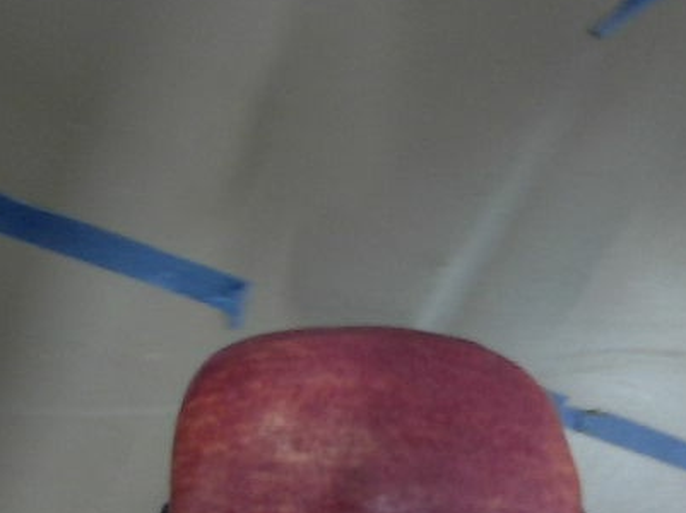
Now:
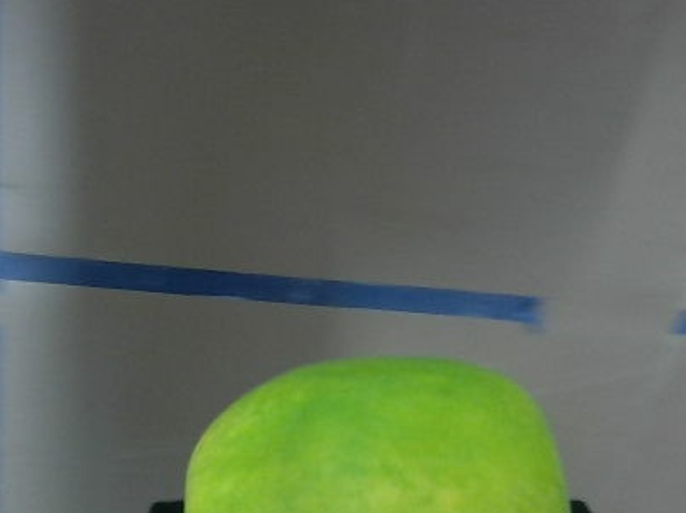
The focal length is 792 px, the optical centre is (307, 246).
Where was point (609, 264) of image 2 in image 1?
[510, 323]
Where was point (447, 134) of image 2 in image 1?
[361, 110]
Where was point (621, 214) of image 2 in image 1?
[539, 265]
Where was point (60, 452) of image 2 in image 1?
out of view
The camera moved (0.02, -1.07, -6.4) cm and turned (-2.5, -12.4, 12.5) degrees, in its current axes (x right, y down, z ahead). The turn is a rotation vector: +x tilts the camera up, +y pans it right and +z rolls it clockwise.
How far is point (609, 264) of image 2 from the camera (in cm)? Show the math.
In image 1: (510, 323)
Lens distortion: small
With the camera's turn undone = (510, 323) rotated by (2.5, 12.4, -12.5) degrees = (714, 224)
Parallax in x = 714 - 609 = 105 px
Pixels from centre = 714 - 307 = 407 px
Depth = (focal length * move right - pixels from centre * move ahead) / parallax = (792 * 0.02 - 407 * (-6.4)) / 105 = (15.84 - (-2604.8)) / 105 = 2620.64 / 105 = 25.0 cm
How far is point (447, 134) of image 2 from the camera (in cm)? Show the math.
In image 1: (361, 110)
Lens distortion: small
With the camera's turn undone = (361, 110) rotated by (2.5, 12.4, -12.5) degrees = (502, 41)
Parallax in y = 41 - 134 = -93 px
Pixels from centre = 41 - 246 = -205 px
Depth = (focal length * move down - pixels from centre * move ahead) / parallax = (792 * (-1.07) - (-205) * (-6.4)) / (-93) = (-847.44 - 1312) / (-93) = -2159.44 / (-93) = 23.2 cm
